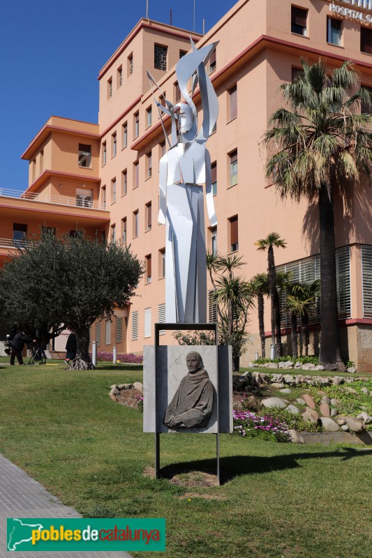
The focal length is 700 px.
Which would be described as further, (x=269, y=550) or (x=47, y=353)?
(x=47, y=353)

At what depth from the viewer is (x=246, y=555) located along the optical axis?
6.06 m

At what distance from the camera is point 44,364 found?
28328 millimetres

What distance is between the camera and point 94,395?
54.2 ft

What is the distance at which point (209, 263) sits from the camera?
2184cm

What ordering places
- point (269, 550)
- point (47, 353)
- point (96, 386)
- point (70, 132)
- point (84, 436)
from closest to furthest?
1. point (269, 550)
2. point (84, 436)
3. point (96, 386)
4. point (47, 353)
5. point (70, 132)

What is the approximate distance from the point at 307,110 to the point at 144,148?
20162mm

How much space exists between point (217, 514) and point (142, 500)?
88 centimetres

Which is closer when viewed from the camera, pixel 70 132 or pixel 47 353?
pixel 47 353

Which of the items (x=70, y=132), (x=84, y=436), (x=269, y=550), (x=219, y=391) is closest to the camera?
(x=269, y=550)

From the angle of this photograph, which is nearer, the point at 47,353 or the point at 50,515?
the point at 50,515

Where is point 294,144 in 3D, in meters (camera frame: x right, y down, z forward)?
(3.79, -4.70, 24.25)

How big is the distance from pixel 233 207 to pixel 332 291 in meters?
10.00

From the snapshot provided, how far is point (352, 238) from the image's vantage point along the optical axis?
2445 cm

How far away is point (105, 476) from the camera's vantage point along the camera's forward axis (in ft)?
28.4

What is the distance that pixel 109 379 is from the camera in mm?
18625

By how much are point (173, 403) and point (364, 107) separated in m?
26.1

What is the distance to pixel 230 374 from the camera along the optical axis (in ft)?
30.2

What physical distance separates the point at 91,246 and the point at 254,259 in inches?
303

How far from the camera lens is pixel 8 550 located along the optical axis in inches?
229

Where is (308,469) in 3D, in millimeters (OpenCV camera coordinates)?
(1686, 2620, 9570)

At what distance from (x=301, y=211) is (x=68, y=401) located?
567 inches

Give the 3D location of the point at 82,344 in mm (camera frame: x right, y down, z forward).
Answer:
(-3561, 2234, 23875)
